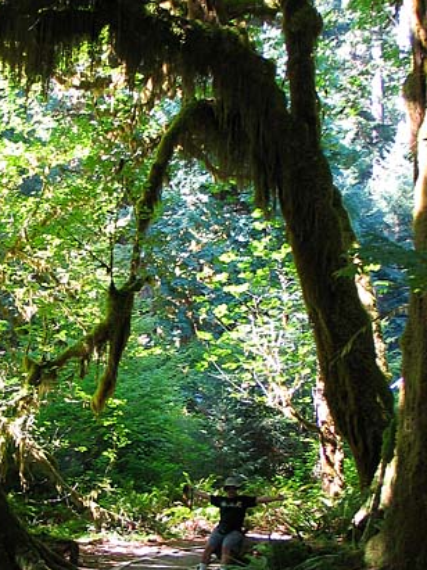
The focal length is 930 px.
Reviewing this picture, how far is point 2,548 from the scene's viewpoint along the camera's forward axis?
993 centimetres

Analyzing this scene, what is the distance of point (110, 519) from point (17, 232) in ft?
20.7

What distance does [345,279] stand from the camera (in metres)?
11.9

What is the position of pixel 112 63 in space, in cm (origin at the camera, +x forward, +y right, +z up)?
(1197, -130, 286)

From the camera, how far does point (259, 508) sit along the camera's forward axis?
18.4 meters

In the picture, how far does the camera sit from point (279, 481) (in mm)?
22376

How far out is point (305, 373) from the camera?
19985mm

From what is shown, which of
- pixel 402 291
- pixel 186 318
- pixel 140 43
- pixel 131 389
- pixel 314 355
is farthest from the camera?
pixel 402 291

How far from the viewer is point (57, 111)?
1851 cm

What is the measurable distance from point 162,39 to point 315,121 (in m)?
2.29

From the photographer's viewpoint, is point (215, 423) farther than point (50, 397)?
Yes

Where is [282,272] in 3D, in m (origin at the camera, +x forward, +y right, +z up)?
(22.21, 1.61, 0.29)

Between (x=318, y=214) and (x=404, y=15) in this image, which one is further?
(x=404, y=15)

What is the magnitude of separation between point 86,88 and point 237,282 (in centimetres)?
1849

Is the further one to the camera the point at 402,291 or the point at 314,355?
the point at 402,291

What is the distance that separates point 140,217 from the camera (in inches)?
552

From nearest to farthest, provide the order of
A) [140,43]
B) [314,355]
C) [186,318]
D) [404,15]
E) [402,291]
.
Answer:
[140,43]
[404,15]
[314,355]
[186,318]
[402,291]

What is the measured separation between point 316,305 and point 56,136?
23.5 feet

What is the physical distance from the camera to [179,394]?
91.4 feet

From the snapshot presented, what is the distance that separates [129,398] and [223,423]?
11.9 feet

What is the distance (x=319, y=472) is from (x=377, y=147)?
3150 centimetres

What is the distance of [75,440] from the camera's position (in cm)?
2005

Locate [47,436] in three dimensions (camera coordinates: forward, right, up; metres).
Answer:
(19.24, -3.48, -3.18)
